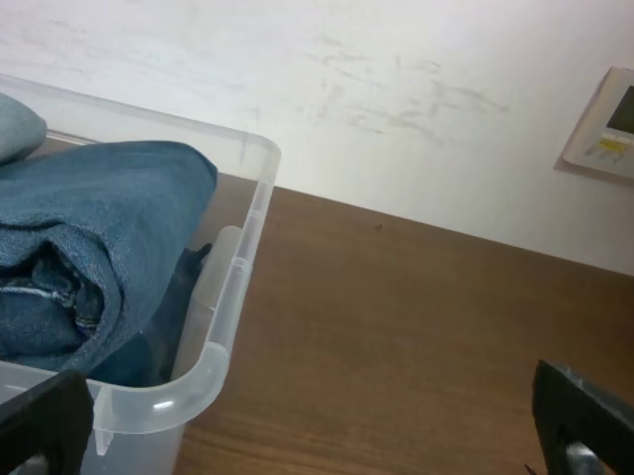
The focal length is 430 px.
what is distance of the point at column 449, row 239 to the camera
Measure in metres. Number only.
0.63
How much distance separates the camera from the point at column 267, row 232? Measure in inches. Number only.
20
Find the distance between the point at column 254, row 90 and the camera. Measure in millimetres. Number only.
577
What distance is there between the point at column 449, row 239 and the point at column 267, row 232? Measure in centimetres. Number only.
28
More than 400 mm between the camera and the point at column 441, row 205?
Yep.
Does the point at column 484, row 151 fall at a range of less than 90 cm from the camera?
Yep.
